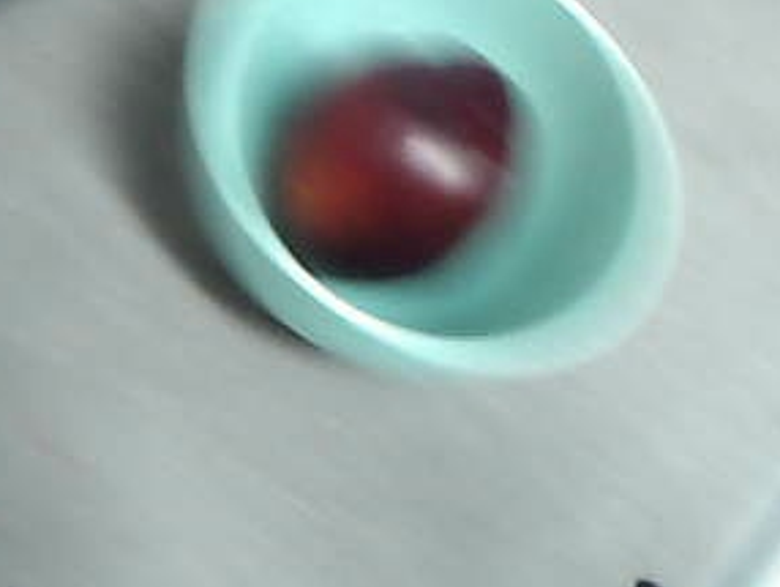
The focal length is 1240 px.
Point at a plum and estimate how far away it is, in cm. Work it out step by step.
Position in the image: (388, 162)
Edges: (276, 169), (511, 169)
Apparent size = 511 − 276 = 235 px
True size ≈ 6.0 cm
Distance from the camera = focal length × true size / apparent size = 1240 × 6.0 / 235 = 31.7 cm
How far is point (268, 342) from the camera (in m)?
0.32
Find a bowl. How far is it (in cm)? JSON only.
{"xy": [587, 255], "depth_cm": 32.2}
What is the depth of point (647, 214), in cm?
32.0
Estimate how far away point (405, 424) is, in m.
0.33
